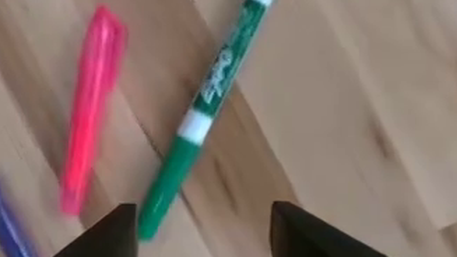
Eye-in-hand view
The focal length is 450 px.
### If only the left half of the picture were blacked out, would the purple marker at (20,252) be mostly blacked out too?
Yes.

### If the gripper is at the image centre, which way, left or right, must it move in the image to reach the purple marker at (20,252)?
Left.

